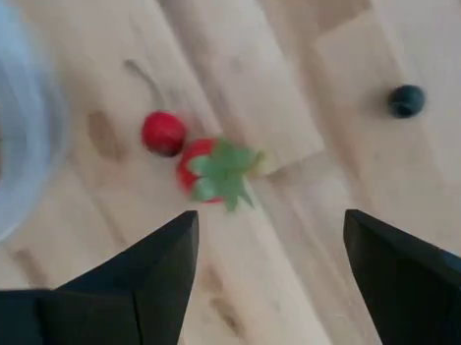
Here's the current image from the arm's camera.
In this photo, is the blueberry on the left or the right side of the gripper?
Right
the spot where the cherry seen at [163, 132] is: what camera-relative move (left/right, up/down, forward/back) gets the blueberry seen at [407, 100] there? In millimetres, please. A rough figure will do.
Left 110 millimeters, down 12 millimeters, forward 18 millimeters
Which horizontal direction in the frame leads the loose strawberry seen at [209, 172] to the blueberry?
Right
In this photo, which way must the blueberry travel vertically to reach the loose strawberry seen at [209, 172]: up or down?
Down
